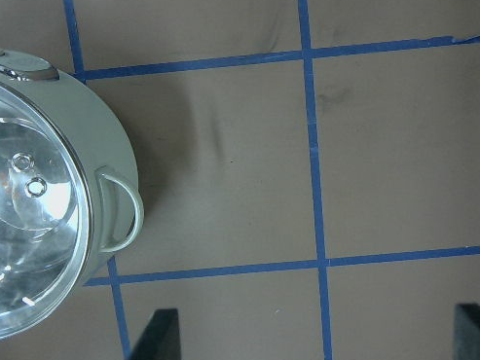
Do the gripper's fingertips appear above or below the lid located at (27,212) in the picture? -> Below.
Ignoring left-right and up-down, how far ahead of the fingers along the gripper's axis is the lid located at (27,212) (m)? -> 0.289 meters.
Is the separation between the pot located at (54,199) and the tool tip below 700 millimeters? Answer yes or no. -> Yes.
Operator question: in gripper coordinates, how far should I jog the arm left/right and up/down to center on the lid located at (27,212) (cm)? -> 26.5 centimeters to the left, then 3.2 centimeters down.
